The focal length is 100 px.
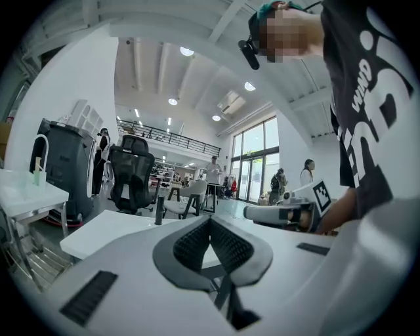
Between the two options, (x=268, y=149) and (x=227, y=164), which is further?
(x=227, y=164)

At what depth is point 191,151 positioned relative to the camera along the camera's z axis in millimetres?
6186

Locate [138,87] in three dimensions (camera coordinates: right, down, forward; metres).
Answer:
(-4.346, -4.921, 4.280)

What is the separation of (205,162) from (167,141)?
9.691ft

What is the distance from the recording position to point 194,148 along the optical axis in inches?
251.93

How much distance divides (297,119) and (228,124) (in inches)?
213.93

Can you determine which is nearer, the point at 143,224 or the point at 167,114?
the point at 143,224

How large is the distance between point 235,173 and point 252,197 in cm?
189.2

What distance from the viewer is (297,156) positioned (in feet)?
9.09

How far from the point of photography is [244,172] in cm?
549.9

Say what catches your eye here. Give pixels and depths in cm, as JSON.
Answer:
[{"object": "faucet", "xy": [158, 211], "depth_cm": 50.3}]

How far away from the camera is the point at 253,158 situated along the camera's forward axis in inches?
196.96

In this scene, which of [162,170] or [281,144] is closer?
[281,144]

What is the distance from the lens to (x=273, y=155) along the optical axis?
4.08 metres

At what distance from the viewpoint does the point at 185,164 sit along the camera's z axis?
6.85 m

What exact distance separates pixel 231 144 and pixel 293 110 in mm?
5178

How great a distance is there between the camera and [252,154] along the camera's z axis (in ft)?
16.51

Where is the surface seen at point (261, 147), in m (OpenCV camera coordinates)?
(2.625, -1.050, 4.709)
